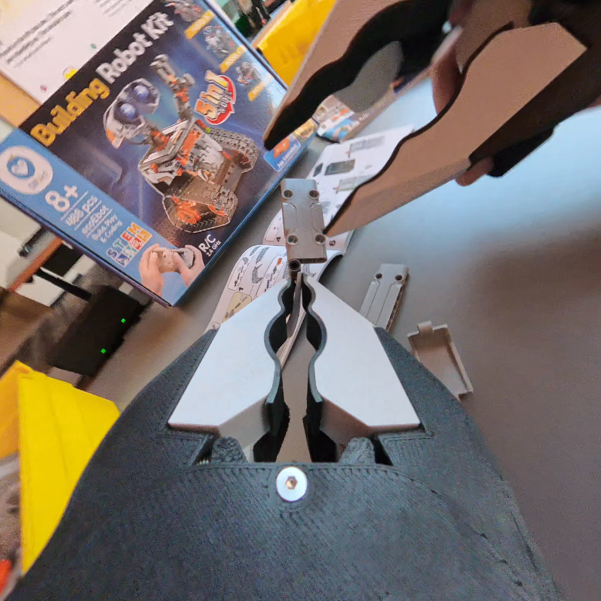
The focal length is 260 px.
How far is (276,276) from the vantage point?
260mm

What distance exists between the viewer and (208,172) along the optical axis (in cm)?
31.8

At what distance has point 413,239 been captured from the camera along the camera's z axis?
220 mm

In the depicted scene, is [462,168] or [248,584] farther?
[462,168]

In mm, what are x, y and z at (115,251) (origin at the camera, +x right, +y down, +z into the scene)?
(-207, -55, 291)

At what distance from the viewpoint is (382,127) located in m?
0.332

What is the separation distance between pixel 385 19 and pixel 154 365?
35.5 centimetres

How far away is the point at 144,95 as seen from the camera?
294 mm

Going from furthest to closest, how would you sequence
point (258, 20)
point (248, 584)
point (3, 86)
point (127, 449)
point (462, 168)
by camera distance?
point (258, 20) → point (3, 86) → point (462, 168) → point (127, 449) → point (248, 584)

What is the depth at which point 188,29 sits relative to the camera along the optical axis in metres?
0.306

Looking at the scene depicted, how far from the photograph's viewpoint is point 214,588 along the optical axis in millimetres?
38

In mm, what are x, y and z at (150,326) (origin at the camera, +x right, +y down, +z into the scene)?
(-217, 39, 373)

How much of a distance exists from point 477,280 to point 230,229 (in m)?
0.270

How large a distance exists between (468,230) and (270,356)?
19.2cm

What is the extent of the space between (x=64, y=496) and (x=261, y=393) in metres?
0.169

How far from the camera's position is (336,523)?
4.5 centimetres

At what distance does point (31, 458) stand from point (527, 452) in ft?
0.898

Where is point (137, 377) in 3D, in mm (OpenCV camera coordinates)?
(-202, 96, 320)

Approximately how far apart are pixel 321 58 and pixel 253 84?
284mm

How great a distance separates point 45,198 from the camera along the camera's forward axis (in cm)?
27.0

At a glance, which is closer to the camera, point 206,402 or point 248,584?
point 248,584

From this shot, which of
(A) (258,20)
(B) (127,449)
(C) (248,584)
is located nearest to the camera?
(C) (248,584)

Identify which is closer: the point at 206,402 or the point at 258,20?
the point at 206,402
